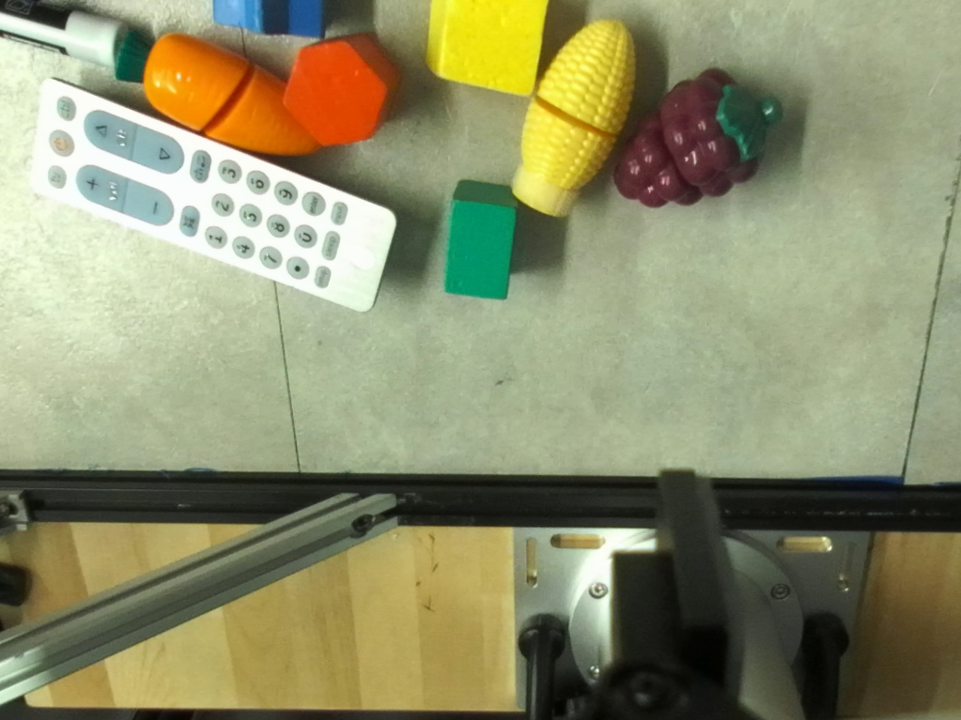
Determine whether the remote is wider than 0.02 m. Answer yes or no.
yes
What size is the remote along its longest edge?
approx. 0.149 m
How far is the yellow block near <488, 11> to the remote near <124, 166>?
approx. 0.165 m
